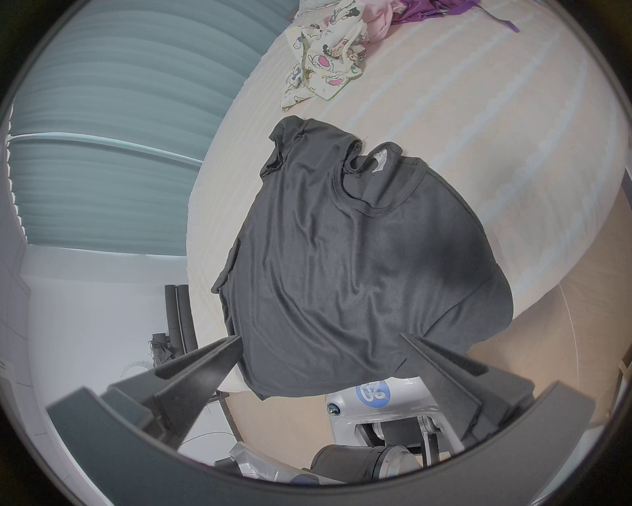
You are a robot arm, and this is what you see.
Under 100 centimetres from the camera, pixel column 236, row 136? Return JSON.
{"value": true}
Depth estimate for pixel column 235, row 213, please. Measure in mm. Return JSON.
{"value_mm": 482}
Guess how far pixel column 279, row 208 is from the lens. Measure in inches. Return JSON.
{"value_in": 12.5}
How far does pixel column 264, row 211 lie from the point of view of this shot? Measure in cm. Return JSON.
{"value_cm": 36.0}
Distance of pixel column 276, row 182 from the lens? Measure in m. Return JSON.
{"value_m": 0.338}
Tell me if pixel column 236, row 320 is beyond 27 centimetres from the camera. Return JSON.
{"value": true}
